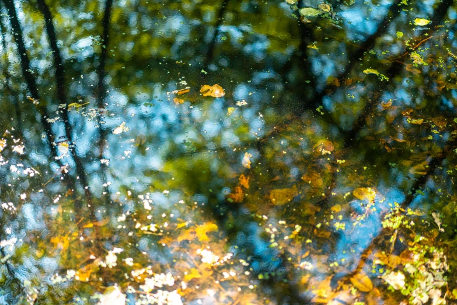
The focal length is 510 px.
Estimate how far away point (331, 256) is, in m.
1.040
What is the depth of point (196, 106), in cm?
128.1
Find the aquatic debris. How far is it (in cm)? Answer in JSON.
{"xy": [283, 195], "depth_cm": 112.1}
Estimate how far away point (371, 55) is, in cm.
142.9
